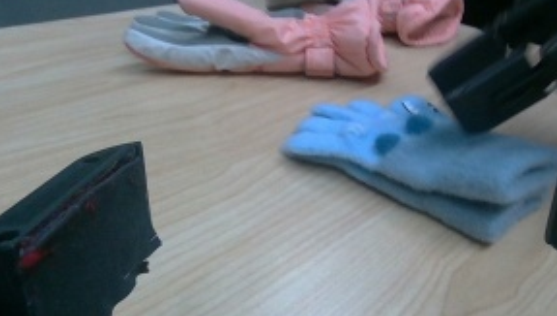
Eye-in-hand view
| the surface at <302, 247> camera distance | 18 centimetres |
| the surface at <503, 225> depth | 18 centimetres |
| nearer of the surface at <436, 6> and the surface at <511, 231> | the surface at <511, 231> |
